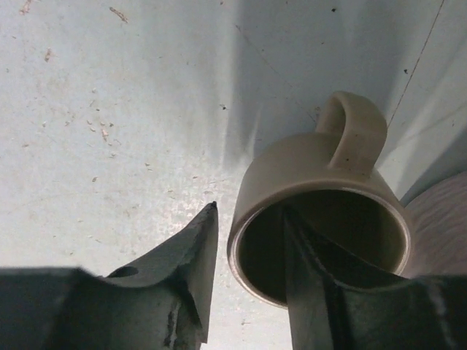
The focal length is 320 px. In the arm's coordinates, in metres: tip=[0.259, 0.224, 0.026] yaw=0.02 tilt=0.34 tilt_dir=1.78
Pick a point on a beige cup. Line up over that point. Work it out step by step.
Beige cup: pixel (313, 173)
Spot straight below the gripper: (249, 210)
Gap right in the picture: about 0.023 m
Gap up in the picture: about 0.040 m
Picture right, in the arm's axes = (cos(yaw), sin(yaw)) = (cos(0.02), sin(0.02)) = (1.000, 0.020)
Picture up, in the arm's axes = (-sin(yaw), cos(yaw)) = (-0.020, 1.000)
Move = gap right * picture right + gap up * picture up = 0.023 * (1.000, 0.020) + 0.040 * (-0.020, 1.000) = (0.022, 0.040) m
New position = tip + move = (0.259, 0.224) + (0.022, 0.040) = (0.281, 0.264) m
Distance to move = sqrt(0.022^2 + 0.040^2) = 0.046 m
Lined up already (within 0.02 m)? 0.046 >= 0.02, so no
